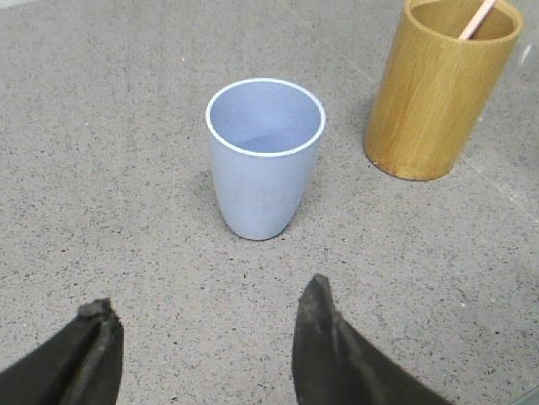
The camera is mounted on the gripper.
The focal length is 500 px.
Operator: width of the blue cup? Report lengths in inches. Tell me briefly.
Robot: roughly 2.7 inches
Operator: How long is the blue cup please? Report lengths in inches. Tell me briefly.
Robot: It comes to about 4.5 inches.
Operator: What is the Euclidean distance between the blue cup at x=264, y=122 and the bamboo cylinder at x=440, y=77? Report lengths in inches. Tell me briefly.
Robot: Somewhere around 5.0 inches.
